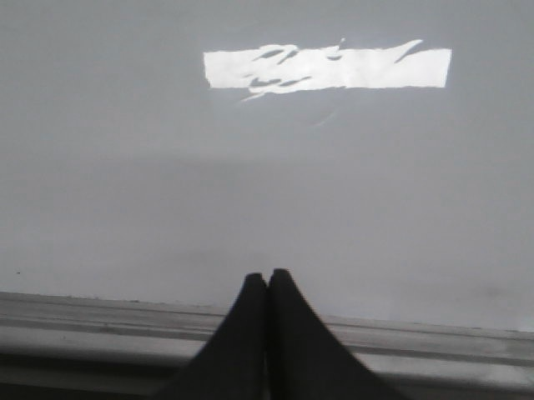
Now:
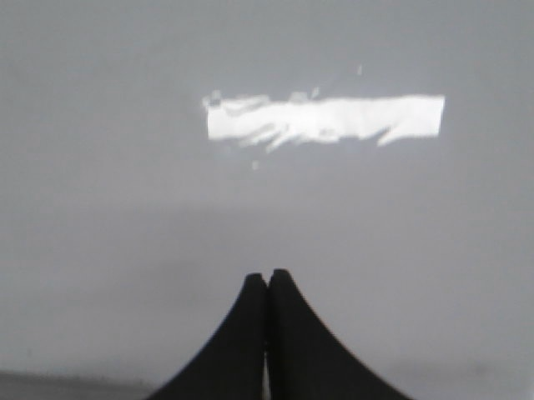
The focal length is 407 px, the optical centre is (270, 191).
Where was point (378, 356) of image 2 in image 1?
[380, 300]
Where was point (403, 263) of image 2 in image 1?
[406, 211]
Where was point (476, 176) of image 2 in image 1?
[482, 123]
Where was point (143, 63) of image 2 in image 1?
out of view
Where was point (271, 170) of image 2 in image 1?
[274, 117]
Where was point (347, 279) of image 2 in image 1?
[351, 227]
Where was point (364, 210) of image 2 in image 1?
[368, 158]
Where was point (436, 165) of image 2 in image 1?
[443, 112]
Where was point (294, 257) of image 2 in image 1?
[298, 205]
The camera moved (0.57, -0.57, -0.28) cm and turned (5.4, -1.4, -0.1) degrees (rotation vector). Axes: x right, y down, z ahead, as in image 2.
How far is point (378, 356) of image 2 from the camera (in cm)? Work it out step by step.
In image 1: (380, 300)
Lens distortion: small
With the camera's turn undone = (380, 300) rotated by (-5.4, 1.4, 0.1) degrees = (394, 343)
Parallax in x = 394 - 378 = 16 px
Pixels from centre = 394 - 270 = 124 px
Depth = (focal length * move right - pixels from centre * move ahead) / parallax = (407 * 0.57 - 124 * (-0.28)) / 16 = (231.99 - (-34.72)) / 16 = 266.71 / 16 = 16.7 cm
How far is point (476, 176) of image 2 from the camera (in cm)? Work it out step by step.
In image 1: (482, 123)
Lens distortion: small
With the camera's turn undone = (482, 123) rotated by (-5.4, 1.4, 0.1) degrees = (492, 162)
Parallax in x = 492 - 476 = 16 px
Pixels from centre = 492 - 270 = 222 px
Depth = (focal length * move right - pixels from centre * move ahead) / parallax = (407 * 0.57 - 222 * (-0.28)) / 16 = (231.99 - (-62.16)) / 16 = 294.15 / 16 = 18.4 cm
